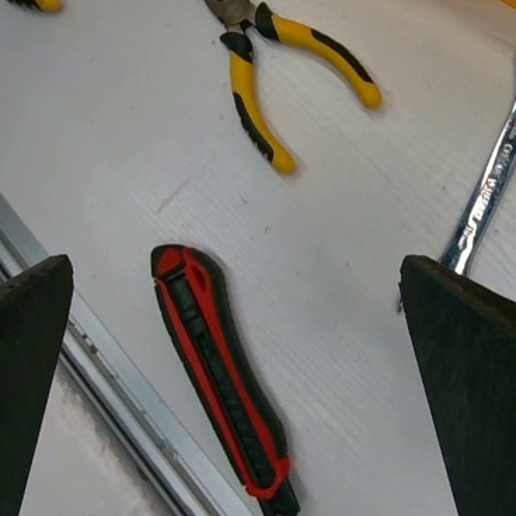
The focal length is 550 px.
Operator question: is the silver wrench at column 494, row 167 to the gripper's left in this view? Reply YES or NO.
=> NO
Along the approach vector, what's the offset from the TCP to the red utility knife at column 222, row 369?
=> ~41 mm
How far forward is the yellow-black pliers at column 243, row 79, measured from the fingertips along where the gripper points?
=> ~181 mm
Looking at the image, how far left or right of the fingertips is the red utility knife at column 222, row 369?
=> Left: 8 mm
please estimate depth for the silver wrench at column 494, row 167
=> ~287 mm
